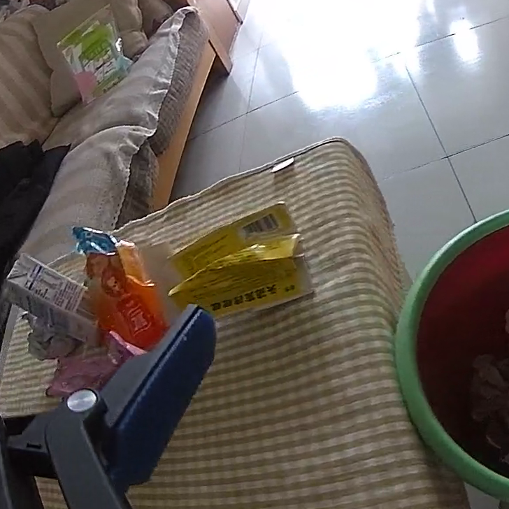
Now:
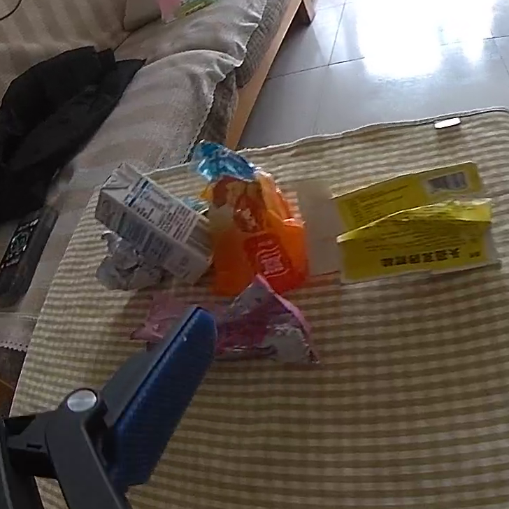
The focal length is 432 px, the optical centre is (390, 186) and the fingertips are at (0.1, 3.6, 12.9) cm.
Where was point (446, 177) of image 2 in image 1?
[259, 221]
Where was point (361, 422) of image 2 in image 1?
[210, 446]
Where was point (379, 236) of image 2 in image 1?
[201, 285]
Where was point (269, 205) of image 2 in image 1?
[128, 271]
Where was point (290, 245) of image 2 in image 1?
[150, 302]
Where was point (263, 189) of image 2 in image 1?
[123, 258]
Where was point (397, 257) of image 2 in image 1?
[223, 301]
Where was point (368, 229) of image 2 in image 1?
[192, 281]
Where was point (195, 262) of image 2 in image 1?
[87, 328]
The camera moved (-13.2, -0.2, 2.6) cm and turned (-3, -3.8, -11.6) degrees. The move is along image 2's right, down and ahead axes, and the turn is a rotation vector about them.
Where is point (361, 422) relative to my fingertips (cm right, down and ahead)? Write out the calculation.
Same point in image 1: (210, 446)
Lens distortion: too large to triangulate
Depth ≈ 24.9 cm
Right of the camera ≈ -1.9 cm
Down from the camera ≈ 15.3 cm
Offset = (right, down, depth) − fingertips = (-1.9, 15.3, 24.9) − (0.1, 3.6, 12.9) = (-2.0, 11.7, 12.0) cm
Between the fingers? no
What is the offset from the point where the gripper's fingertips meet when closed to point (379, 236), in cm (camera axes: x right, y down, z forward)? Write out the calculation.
Same point in image 1: (201, 285)
Lens distortion: too large to triangulate
Depth ≈ 29.8 cm
Right of the camera = (x − centre x) × depth ÷ focal length = (379 − 390) × 29.8 ÷ 432 = -0.8 cm
Down from the camera = (y − centre y) × depth ÷ focal length = (236 − 186) × 29.8 ÷ 432 = 3.4 cm
Offset = (right, down, depth) − fingertips = (-0.8, 3.4, 29.8) − (0.1, 3.6, 12.9) = (-0.9, -0.2, 16.9) cm
Between the fingers? no
